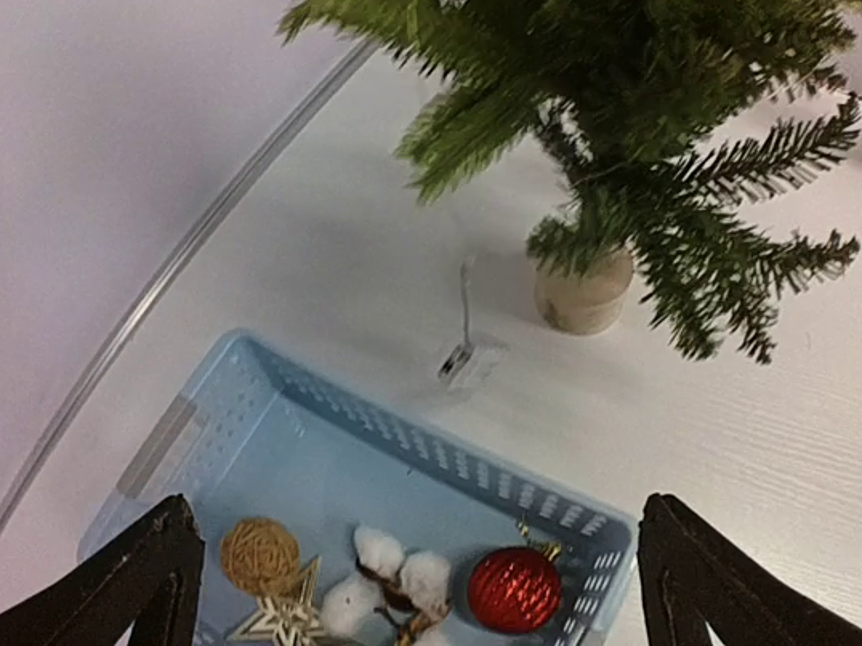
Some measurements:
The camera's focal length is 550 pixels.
Input: Going to the wicker ball seen at x=258, y=555 and then back again, does the gripper move rightward first, in the camera's view?
Output: No.
Input: Should I tell a person facing the camera to turn to their right from the red ball seen at x=513, y=590 to find the wicker ball seen at x=258, y=555?
Output: Yes.
